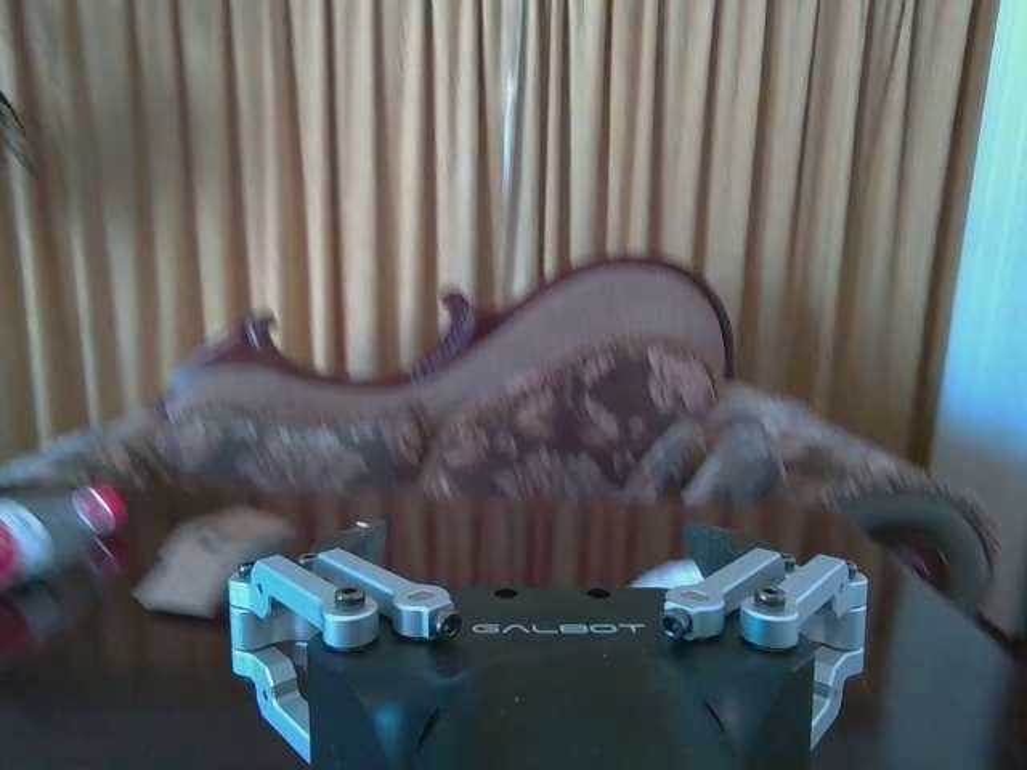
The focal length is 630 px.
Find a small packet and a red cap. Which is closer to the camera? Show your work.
Small packet: pixel (204, 549), depth ≈ 46.6 cm
Red cap: pixel (98, 504), depth ≈ 54.4 cm
Depths: 46.6 < 54.4
Closer: small packet
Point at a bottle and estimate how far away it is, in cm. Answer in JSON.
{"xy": [52, 530], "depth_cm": 48.7}
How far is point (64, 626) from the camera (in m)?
0.416
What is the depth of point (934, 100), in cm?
220.0
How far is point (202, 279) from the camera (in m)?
2.356
